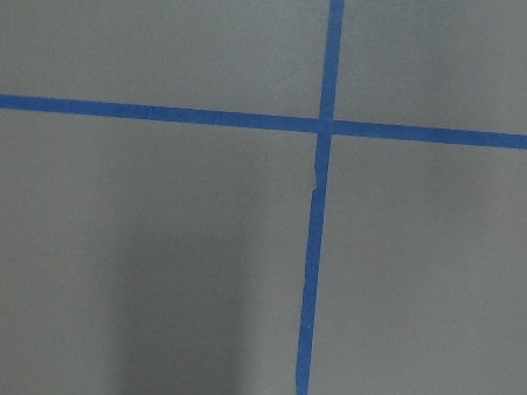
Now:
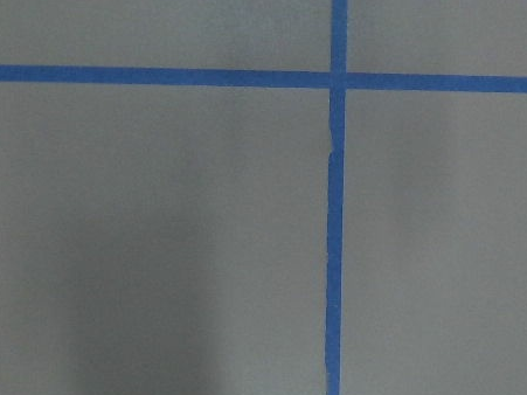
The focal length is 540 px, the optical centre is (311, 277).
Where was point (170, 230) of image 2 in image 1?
[167, 248]
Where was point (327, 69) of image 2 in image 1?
[316, 116]
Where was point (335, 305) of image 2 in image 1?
[309, 326]
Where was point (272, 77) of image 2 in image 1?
[268, 121]
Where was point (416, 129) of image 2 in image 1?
[392, 173]
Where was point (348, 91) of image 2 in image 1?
[334, 137]
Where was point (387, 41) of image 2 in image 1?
[371, 95]
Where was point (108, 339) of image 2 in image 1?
[104, 339]
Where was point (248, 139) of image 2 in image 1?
[242, 173]
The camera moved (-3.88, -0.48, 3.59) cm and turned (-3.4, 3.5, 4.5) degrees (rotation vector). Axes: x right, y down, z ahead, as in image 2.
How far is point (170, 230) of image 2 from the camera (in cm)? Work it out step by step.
Match in image 1: (167, 248)
Lens distortion: small
With the camera's turn undone = (167, 248) rotated by (3.4, -3.5, -4.5) degrees = (127, 228)
Disparity in x = 127 - 170 = -43 px
Pixels from centre = 127 - 311 = -184 px
Depth = (focal length * move right - pixels from centre * move ahead) / disparity = (540 * (-3.88) - (-184) * 3.59) / (-43) = (-2095.2 - (-660.56)) / (-43) = -1434.64 / (-43) = 33.4 cm
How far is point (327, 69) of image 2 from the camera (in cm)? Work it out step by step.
Match in image 1: (316, 116)
Lens distortion: small
With the camera's turn undone = (316, 116) rotated by (3.4, -3.5, -4.5) degrees = (269, 82)
Disparity in x = 269 - 327 = -58 px
Pixels from centre = 269 - 311 = -42 px
Depth = (focal length * move right - pixels from centre * move ahead) / disparity = (540 * (-3.88) - (-42) * 3.59) / (-58) = (-2095.2 - (-150.78)) / (-58) = -1944.42 / (-58) = 33.5 cm
